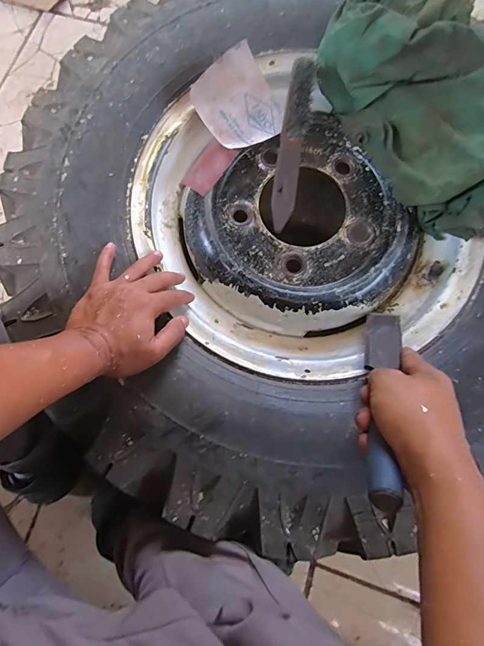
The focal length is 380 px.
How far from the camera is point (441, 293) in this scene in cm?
47.0

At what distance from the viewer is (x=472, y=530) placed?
0.778 ft

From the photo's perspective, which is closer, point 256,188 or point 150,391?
point 150,391

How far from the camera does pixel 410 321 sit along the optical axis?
0.486 meters

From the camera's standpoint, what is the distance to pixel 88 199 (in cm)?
43.2

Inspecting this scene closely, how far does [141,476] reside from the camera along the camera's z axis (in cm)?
41.6

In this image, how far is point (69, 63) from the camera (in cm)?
46.7

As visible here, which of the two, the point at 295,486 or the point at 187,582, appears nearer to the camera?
the point at 187,582

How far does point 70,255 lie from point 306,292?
28.3cm

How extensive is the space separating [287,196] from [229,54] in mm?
194

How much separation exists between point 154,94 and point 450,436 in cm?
49.2

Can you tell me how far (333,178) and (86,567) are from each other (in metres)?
0.654

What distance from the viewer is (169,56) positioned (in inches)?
18.01

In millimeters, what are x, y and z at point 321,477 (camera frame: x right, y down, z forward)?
(76, 146, 400)

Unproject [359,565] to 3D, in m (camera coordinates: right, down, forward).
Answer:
(0.166, 0.343, 0.613)

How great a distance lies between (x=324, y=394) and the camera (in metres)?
0.432

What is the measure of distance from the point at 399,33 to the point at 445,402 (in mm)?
403

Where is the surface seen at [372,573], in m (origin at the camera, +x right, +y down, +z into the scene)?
(0.183, 0.346, 0.604)

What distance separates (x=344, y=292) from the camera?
465 millimetres

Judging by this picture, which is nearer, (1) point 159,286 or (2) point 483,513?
(2) point 483,513

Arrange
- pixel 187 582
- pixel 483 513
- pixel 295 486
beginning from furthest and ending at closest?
pixel 295 486
pixel 187 582
pixel 483 513

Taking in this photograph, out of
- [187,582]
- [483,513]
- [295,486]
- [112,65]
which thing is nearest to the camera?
[483,513]

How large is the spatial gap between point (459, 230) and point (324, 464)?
31.3cm
